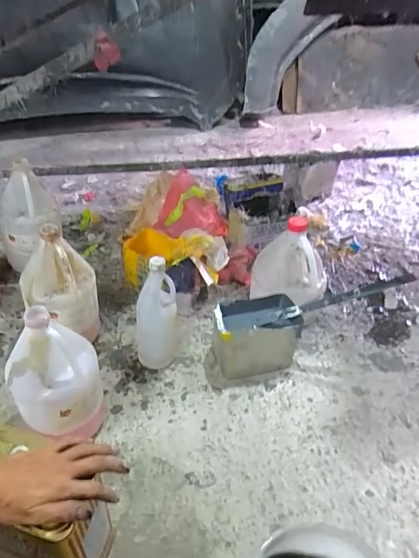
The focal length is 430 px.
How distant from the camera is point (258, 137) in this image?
1.855 m

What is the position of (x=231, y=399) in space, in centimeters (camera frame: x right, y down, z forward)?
(4.0, 24.8, 86.7)

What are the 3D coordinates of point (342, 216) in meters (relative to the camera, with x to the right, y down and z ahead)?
(0.401, -0.186, 1.404)

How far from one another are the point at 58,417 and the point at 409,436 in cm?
65.0

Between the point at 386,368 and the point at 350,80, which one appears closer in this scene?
the point at 386,368

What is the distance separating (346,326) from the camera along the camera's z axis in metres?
1.050

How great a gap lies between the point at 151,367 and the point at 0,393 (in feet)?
1.050

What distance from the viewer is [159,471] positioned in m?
0.735

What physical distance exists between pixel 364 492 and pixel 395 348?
36.3 centimetres

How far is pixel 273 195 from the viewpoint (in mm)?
1244

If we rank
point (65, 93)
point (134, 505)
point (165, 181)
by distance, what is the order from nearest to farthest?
point (134, 505) < point (165, 181) < point (65, 93)

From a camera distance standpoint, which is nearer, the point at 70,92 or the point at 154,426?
the point at 154,426

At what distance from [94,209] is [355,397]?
3.106 feet

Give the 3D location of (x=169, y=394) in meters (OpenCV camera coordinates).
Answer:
(-0.085, 0.240, 0.860)

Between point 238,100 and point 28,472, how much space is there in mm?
1745

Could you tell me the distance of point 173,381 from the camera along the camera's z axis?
88.3 cm

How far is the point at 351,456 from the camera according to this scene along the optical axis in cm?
79.6

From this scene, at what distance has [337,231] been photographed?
132.2 cm

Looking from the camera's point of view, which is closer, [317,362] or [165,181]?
[317,362]

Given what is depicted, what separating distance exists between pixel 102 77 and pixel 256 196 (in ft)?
2.990

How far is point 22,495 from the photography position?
0.429 meters

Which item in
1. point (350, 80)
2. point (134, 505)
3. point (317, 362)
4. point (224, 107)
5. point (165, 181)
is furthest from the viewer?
point (350, 80)

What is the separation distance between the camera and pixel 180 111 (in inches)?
71.42
